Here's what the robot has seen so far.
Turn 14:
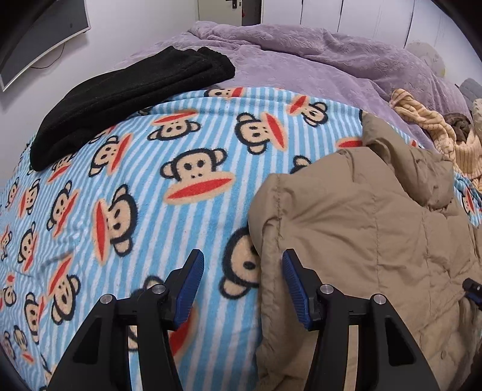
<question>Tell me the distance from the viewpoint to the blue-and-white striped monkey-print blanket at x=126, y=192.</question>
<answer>Approximately 17.9 centimetres.</answer>
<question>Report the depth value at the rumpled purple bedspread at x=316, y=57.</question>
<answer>Approximately 49.8 centimetres.</answer>
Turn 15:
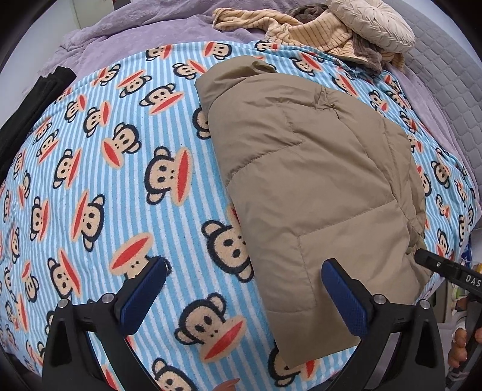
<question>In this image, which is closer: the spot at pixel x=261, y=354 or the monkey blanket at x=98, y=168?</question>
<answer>The spot at pixel x=261, y=354.</answer>
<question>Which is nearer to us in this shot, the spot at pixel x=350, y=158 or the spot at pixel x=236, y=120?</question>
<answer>The spot at pixel x=350, y=158.</answer>
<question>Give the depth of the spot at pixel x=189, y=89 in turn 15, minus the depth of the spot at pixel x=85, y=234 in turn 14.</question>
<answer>13.5 centimetres.</answer>
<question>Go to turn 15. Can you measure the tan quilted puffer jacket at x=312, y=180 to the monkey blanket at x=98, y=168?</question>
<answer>Approximately 29.9 centimetres.</answer>
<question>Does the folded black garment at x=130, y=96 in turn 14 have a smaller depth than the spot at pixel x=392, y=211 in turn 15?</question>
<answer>No.</answer>
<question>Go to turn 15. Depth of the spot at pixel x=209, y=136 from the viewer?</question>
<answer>Approximately 26.0 centimetres.</answer>
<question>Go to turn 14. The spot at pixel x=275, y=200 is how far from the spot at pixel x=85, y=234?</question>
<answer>Approximately 21.1 centimetres.</answer>
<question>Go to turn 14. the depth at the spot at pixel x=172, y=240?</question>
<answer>Approximately 16.0 centimetres.</answer>
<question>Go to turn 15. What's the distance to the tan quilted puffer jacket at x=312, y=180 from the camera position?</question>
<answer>Approximately 14.6 centimetres.</answer>
